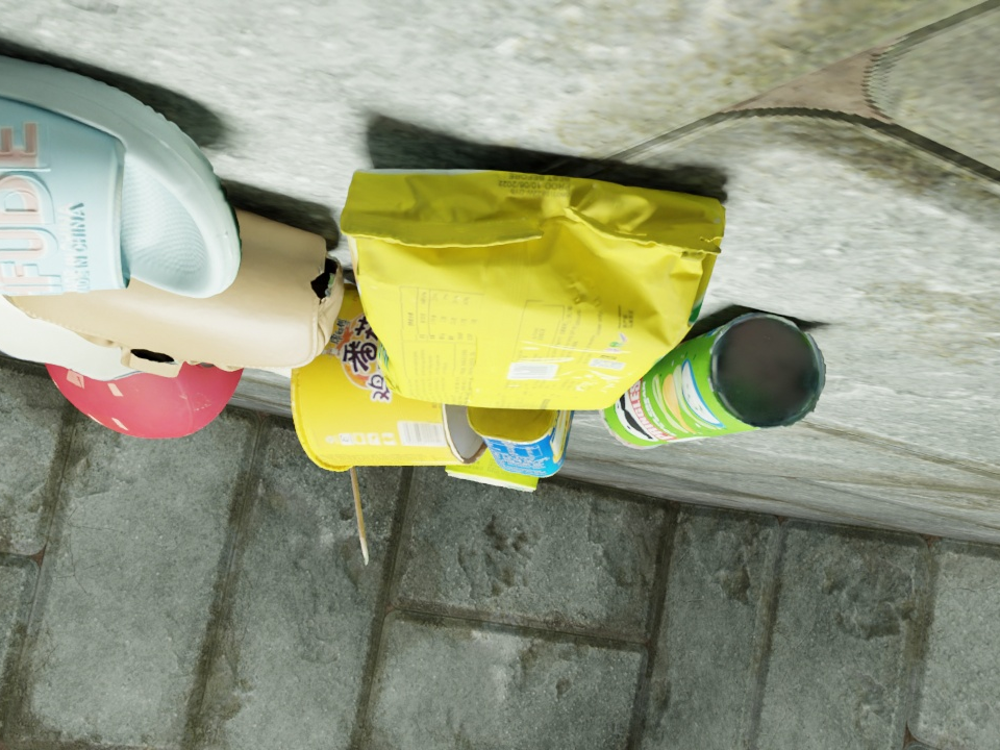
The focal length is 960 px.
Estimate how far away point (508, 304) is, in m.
0.448
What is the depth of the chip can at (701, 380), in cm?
66.3
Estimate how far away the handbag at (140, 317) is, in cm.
55.4
